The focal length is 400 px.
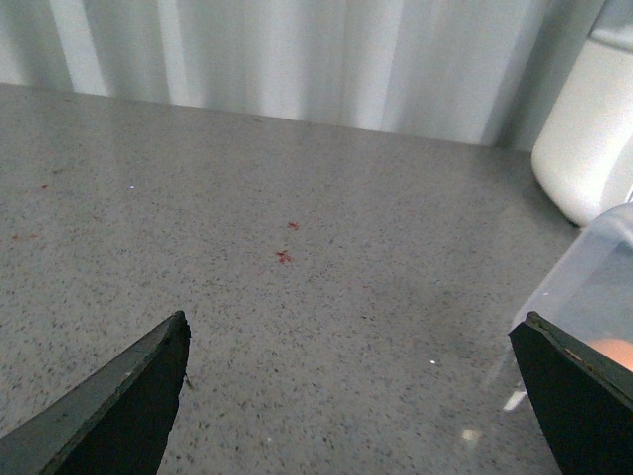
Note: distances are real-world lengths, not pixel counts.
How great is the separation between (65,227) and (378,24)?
46.7cm

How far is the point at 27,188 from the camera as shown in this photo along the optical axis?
1.268 ft

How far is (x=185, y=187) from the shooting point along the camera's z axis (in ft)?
1.369

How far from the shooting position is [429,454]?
0.200 meters

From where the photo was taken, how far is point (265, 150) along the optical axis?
52.6 cm

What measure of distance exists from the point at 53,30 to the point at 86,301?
1.795 ft

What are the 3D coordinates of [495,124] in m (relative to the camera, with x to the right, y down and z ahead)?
(0.270, -0.170, 0.600)

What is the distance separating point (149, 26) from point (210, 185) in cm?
32.6

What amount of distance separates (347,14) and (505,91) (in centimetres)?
25.0

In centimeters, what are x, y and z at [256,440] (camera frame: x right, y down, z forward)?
(-3.0, 10.2, 19.8)

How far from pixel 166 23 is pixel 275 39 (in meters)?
0.160

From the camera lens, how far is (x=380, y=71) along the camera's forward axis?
22.89 inches

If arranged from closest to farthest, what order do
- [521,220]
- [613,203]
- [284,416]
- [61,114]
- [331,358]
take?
[284,416] < [331,358] < [613,203] < [521,220] < [61,114]

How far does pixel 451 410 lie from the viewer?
22.2cm

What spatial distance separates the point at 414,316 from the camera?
0.934 ft

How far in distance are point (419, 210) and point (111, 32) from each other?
528 mm

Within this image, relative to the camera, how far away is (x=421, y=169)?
0.521m

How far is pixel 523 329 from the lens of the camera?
96 mm

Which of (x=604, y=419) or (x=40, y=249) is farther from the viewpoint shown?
(x=40, y=249)

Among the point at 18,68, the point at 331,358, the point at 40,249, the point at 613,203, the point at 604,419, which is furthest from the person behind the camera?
the point at 18,68

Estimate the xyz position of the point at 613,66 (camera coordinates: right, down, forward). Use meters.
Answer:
(0.267, -0.154, 0.357)

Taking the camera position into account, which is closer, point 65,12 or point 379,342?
point 379,342

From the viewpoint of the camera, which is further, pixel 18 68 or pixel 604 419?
pixel 18 68
